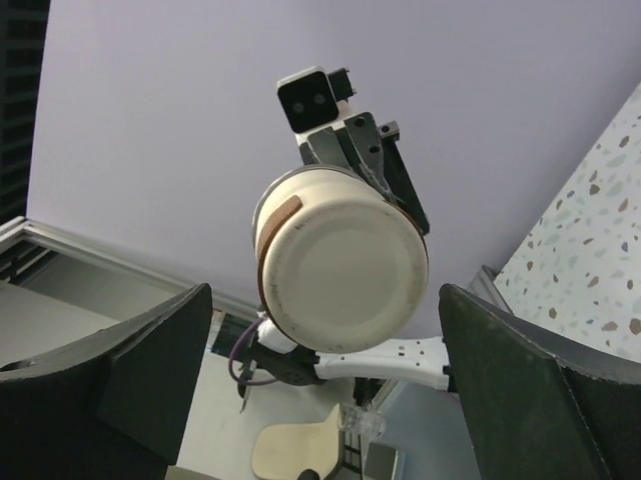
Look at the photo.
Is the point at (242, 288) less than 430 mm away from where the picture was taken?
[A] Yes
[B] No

B

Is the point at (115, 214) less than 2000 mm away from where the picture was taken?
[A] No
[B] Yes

B

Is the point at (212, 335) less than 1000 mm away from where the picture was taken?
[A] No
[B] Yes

A

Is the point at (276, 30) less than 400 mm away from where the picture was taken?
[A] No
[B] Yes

A

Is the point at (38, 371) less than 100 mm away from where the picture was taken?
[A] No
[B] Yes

B

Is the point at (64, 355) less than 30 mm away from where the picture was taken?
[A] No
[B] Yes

A

